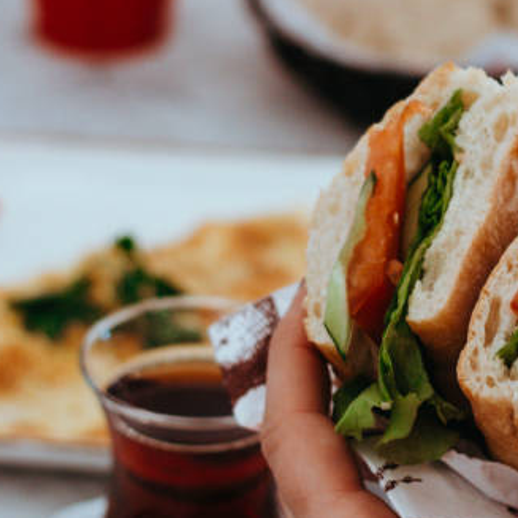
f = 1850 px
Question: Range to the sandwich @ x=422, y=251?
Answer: 53.6 cm

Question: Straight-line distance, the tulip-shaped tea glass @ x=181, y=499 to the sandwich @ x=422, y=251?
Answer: 10.6 cm

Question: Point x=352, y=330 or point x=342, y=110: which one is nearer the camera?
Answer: point x=352, y=330

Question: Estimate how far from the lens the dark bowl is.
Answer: 90.8 cm

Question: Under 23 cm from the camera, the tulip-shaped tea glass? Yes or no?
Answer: no

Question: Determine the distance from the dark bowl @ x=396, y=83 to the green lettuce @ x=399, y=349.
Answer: 39.8 cm

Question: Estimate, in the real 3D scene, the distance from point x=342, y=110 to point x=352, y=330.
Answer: 45.2 cm

